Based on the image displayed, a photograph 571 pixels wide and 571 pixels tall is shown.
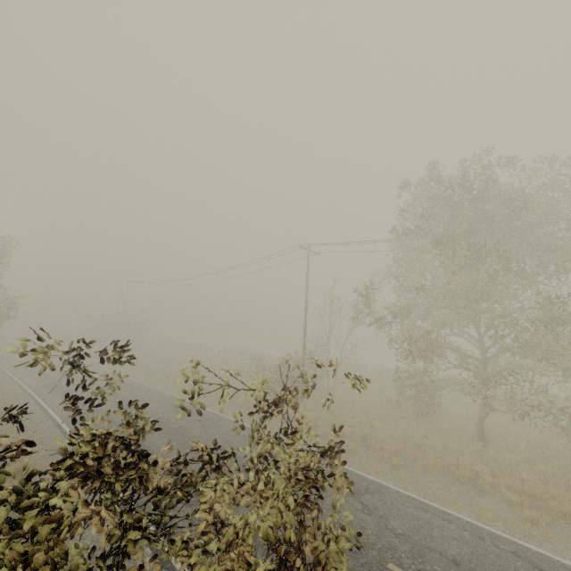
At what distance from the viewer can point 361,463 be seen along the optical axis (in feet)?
42.2

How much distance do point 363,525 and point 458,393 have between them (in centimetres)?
1172

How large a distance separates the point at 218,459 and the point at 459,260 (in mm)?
12399

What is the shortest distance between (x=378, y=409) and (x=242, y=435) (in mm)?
9501

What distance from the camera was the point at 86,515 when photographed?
240 centimetres

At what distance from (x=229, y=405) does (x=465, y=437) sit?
1462 centimetres

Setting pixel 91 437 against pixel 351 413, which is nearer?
pixel 91 437

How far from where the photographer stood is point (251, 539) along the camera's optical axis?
9.27 ft

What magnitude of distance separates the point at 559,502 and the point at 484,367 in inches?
241

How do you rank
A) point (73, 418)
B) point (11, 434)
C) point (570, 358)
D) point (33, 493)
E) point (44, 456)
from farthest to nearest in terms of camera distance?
point (11, 434)
point (44, 456)
point (570, 358)
point (73, 418)
point (33, 493)

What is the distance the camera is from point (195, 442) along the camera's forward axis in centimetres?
388

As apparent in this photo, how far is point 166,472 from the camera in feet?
11.4

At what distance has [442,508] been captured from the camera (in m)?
9.70

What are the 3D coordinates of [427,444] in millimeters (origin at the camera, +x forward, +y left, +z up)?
(14461, -7208, -8066)

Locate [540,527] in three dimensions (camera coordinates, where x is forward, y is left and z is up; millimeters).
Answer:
(9102, -8120, -7722)

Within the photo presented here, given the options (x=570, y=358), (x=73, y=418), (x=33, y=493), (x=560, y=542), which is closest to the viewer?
(x=33, y=493)

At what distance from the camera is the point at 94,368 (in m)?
31.9

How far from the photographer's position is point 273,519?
3090mm

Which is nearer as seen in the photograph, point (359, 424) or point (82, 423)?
point (82, 423)

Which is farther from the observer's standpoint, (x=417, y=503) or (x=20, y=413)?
(x=417, y=503)

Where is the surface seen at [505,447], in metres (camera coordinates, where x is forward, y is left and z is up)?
(14.45, -11.13, -8.20)
